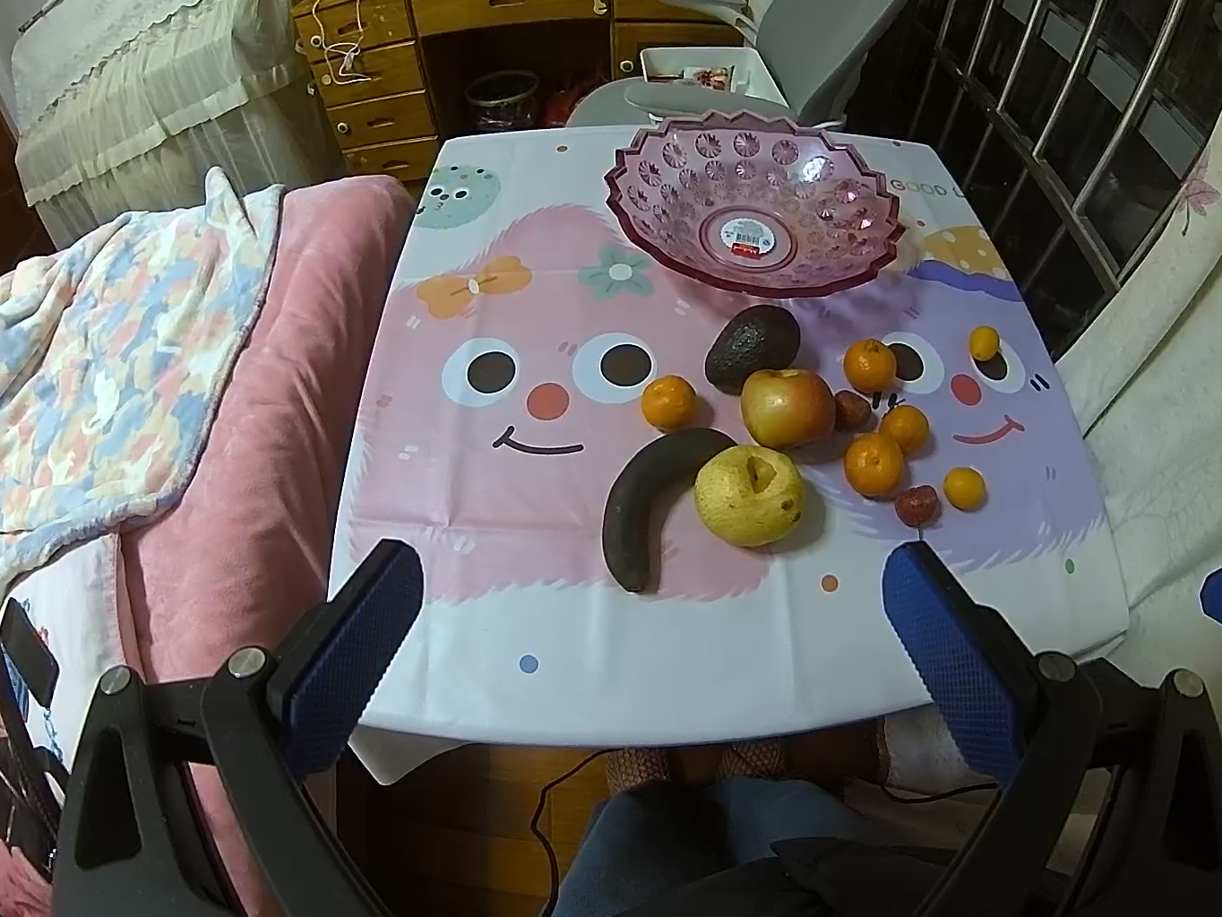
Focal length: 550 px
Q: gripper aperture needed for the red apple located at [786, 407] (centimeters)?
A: 6.7 centimeters
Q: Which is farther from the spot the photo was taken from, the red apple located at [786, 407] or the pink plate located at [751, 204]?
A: The pink plate
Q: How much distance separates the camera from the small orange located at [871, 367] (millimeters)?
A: 415 millimeters
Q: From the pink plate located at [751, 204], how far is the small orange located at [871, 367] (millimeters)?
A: 241 millimeters
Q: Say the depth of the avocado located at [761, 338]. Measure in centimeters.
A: 40.7 centimeters
